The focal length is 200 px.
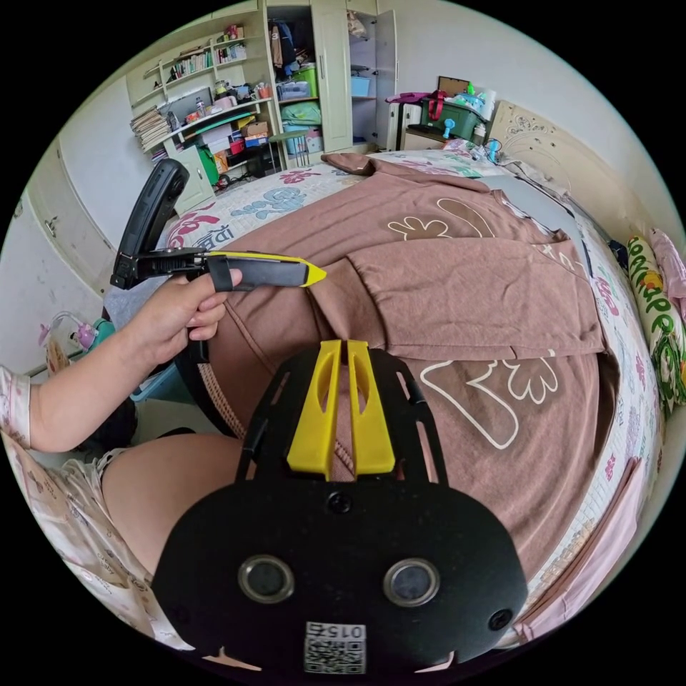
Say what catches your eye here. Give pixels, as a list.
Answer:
- long sleeve [457, 301]

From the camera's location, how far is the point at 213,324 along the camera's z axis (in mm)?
403

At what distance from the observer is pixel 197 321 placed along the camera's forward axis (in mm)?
373
